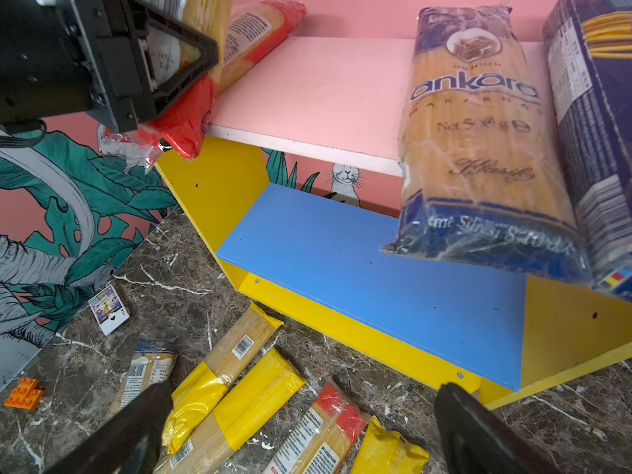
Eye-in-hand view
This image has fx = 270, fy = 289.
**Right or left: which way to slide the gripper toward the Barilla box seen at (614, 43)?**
right

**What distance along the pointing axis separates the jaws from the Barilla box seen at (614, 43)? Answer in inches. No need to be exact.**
approximately 5 inches

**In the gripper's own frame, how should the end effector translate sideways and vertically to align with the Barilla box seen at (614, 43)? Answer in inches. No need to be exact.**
7 inches right / 5 inches up

